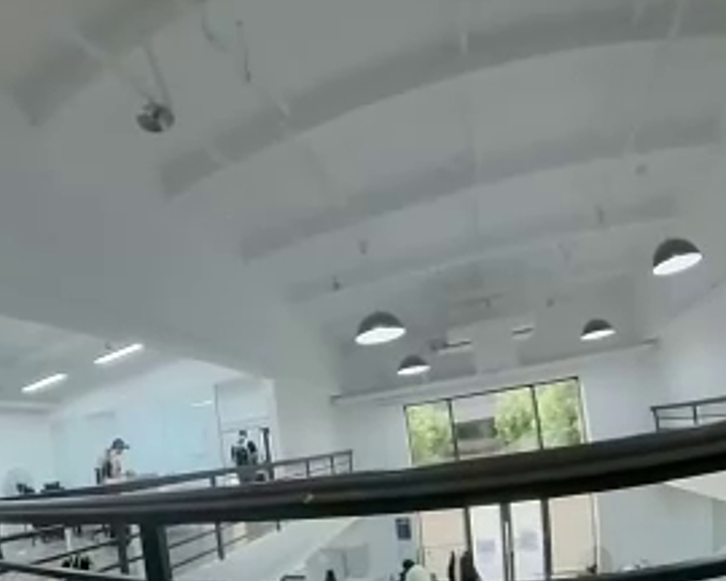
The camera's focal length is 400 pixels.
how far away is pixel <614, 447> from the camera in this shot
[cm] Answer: Approximately 61.9 cm.
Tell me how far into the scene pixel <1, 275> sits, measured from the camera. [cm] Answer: Approximately 185.4 cm.
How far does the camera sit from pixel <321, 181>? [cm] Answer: Approximately 388.5 cm.
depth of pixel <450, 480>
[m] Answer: Approximately 0.644 m.
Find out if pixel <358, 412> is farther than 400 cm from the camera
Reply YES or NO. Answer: YES.
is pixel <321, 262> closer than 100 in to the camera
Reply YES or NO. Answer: NO.
